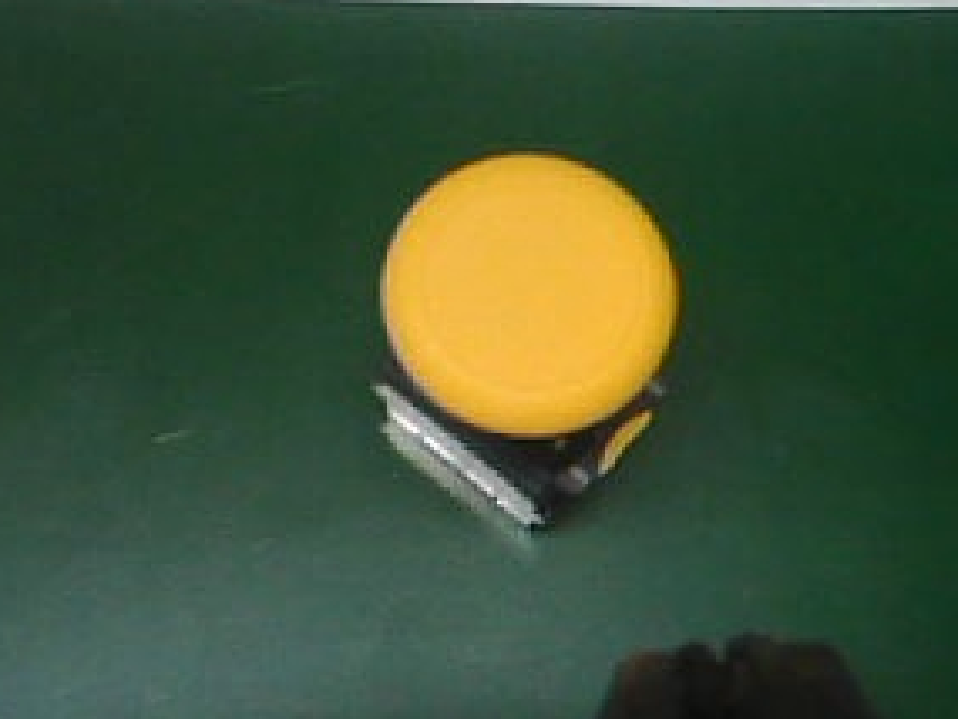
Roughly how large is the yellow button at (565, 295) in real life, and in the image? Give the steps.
Physical size ≈ 3.7 cm
Edges: (381, 295), (677, 295)
Size in pixels = 677 - 381 = 296 px
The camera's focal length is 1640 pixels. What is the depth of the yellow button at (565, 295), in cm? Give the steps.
Depth = focal length · physical size / size in pixels = 1640 · 3.7 / 296 = 20.5 cm
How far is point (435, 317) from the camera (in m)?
0.202
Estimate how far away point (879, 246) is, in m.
0.302
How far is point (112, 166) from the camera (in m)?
0.285
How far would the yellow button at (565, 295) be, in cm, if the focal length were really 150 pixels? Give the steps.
Depth = focal length · physical size / size in pixels = 150 · 3.7 / 296 = 1.9 cm
